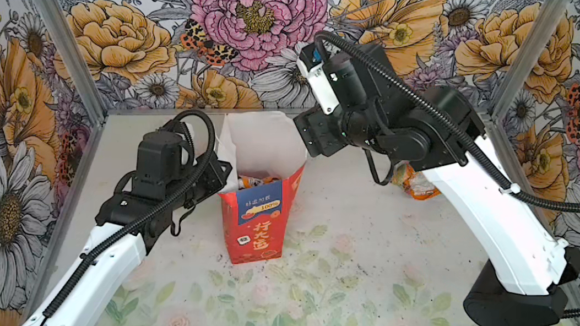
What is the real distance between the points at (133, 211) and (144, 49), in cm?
67.5
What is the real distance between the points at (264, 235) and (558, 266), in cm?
52.7
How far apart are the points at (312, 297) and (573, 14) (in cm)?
87.5
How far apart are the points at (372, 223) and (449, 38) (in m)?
0.524
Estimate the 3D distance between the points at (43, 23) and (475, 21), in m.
1.055
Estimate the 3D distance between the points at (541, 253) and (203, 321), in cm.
64.3
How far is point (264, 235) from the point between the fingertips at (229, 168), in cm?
16.4
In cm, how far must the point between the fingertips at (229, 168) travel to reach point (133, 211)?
26.8
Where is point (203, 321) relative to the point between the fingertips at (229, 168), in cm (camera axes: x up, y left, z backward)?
-31.4, 6.0, -5.1
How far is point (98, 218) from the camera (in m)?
0.545
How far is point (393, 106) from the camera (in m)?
0.457
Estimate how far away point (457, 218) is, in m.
1.010
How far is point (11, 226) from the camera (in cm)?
87.5
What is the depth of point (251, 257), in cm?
89.9
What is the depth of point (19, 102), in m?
0.900
